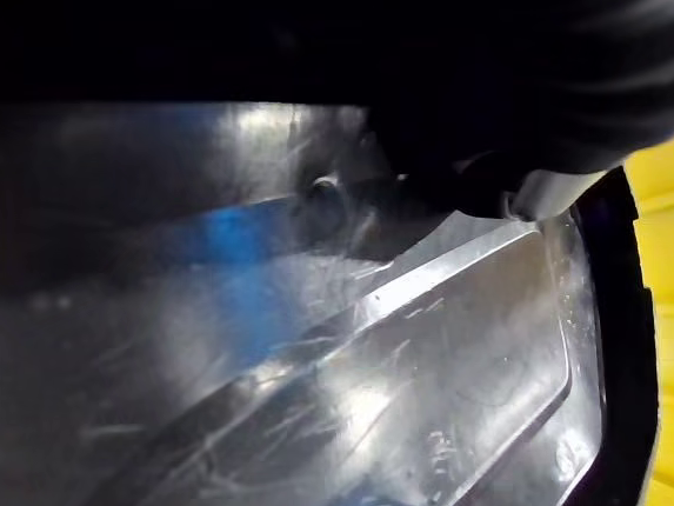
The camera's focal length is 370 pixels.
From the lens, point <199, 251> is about 2.7 inches away.
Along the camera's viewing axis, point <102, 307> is 2.4 inches out.
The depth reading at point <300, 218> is 3.0 inches.
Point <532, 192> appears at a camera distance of 2.9 inches.
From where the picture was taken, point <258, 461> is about 2.5 inches away.
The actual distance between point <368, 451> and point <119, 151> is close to 2.9 inches.
